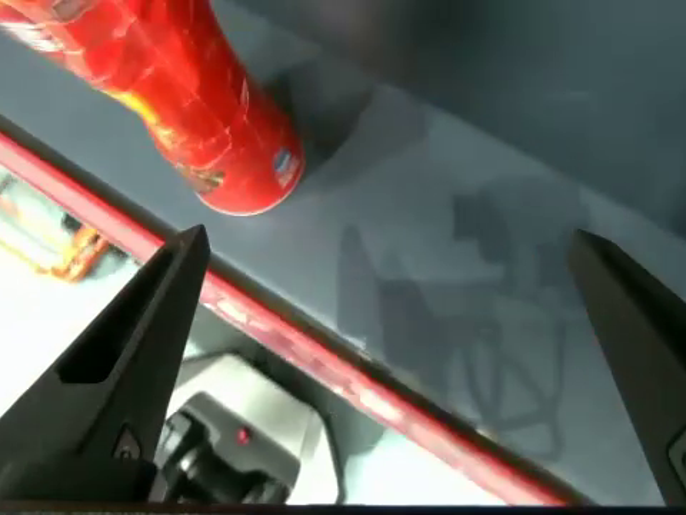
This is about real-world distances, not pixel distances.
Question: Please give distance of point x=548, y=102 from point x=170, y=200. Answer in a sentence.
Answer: The real-world distance between point x=548, y=102 and point x=170, y=200 is approximately 238 millimetres.

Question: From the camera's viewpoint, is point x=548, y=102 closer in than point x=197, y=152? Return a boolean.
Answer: False

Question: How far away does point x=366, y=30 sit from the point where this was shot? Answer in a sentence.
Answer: Seen from the camera, point x=366, y=30 lies at a depth of 301 millimetres.

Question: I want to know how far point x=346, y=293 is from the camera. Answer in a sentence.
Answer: The z-distance from the camera to point x=346, y=293 is 266 millimetres.

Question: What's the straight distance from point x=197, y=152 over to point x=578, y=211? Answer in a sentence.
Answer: A straight line from point x=197, y=152 to point x=578, y=211 would be 208 millimetres long.

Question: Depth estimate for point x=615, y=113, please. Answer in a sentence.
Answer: From the lens, point x=615, y=113 is about 272 millimetres away.

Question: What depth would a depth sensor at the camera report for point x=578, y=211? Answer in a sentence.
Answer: The depth of point x=578, y=211 is 262 millimetres.

